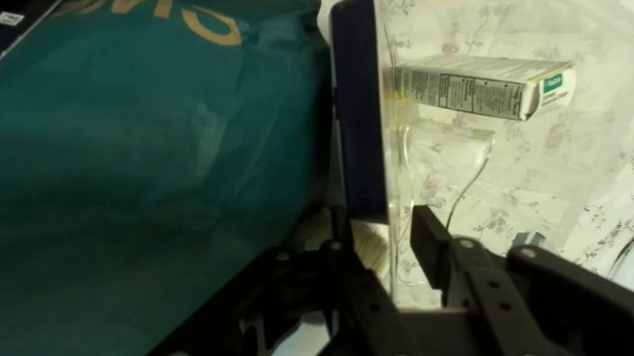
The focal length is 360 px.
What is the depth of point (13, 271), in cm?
9.6
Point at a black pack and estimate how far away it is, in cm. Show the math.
Location: (359, 109)
Edge pixels: (333, 113), (380, 110)
Apparent span = √((380 − 333)² + (113 − 110)²) = 47 px
Real span ≈ 2.0 cm
Distance from the camera = focal length × real span ÷ apparent span = 360 × 2.0 ÷ 47 = 15.3 cm
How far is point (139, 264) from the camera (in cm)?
11.6
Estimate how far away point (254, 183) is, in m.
0.136
